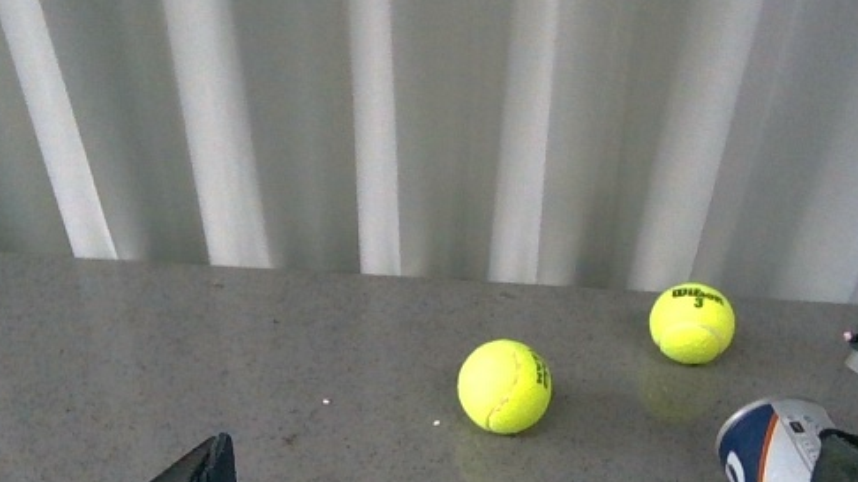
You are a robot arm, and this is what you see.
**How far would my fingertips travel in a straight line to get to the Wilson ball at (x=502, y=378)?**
38.7 cm.

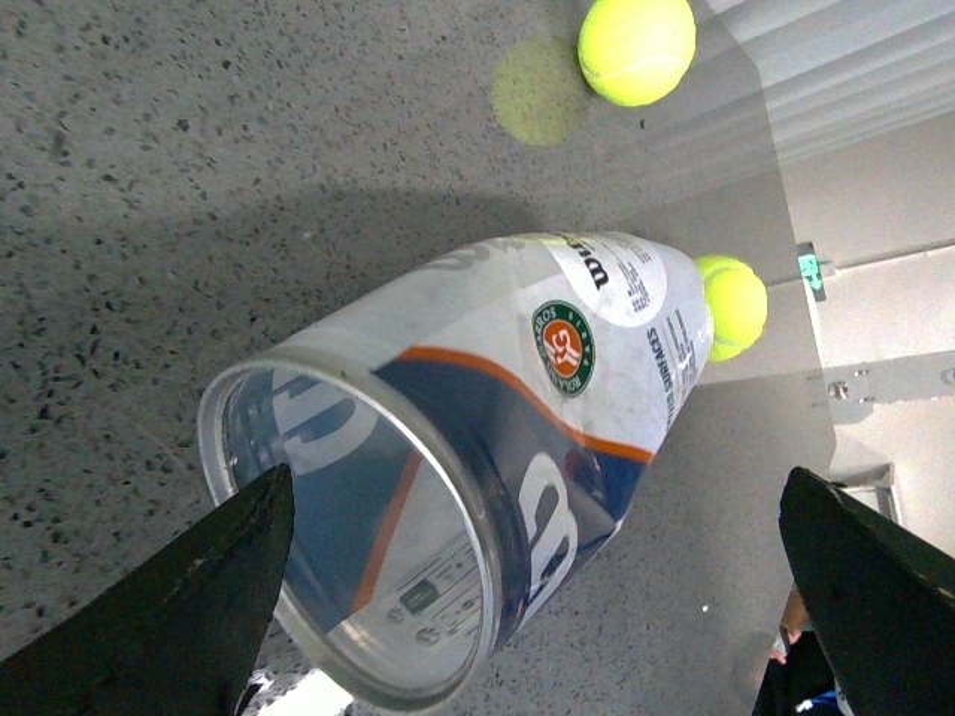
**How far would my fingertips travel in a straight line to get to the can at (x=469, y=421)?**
1.9 cm.

